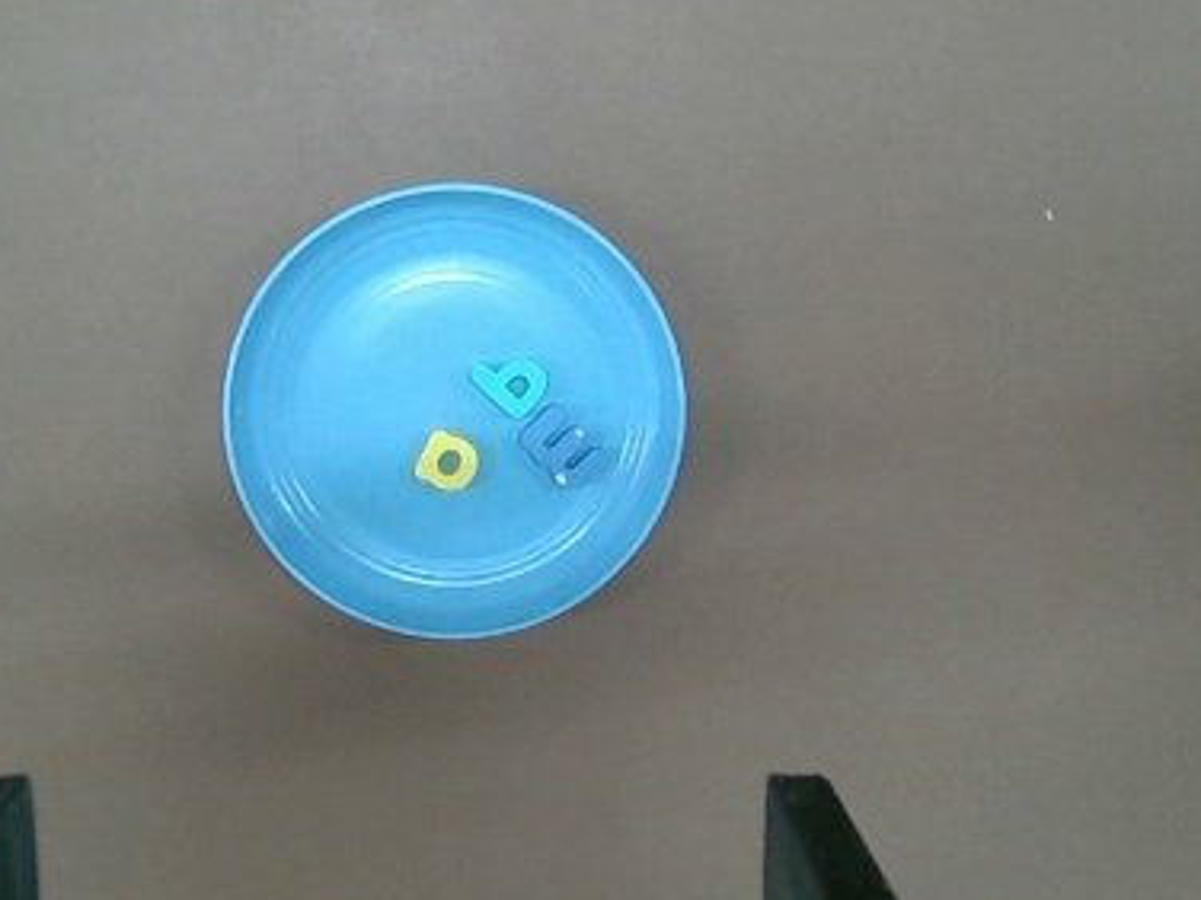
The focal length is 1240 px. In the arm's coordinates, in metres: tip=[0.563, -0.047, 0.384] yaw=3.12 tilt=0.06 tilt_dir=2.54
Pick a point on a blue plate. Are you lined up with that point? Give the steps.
Blue plate: pixel (455, 384)
Where the gripper would land: (414, 371)
Gap right in the picture ≈ 0.017 m
Gap up in the picture ≈ -0.007 m
Picture right, in the arm's axes = (cos(yaw), sin(yaw)) = (cos(3.12), sin(3.12)) = (-1.000, 0.022)
Picture up, in the arm's axes = (-sin(yaw), cos(yaw)) = (-0.022, -1.000)
Move = gap right × picture right + gap up × picture up = 0.017 × (-1.000, 0.022) + (-0.007) × (-0.022, -1.000) = (-0.017, 0.007) m
Target = tip + move = (0.563, -0.047) + (-0.017, 0.007) = (0.546, -0.040) m
Distance to move = √((-0.017)² + 0.007²) = 0.018 m
Lined up (within 0.02 m)? 0.018 < 0.02, so yes
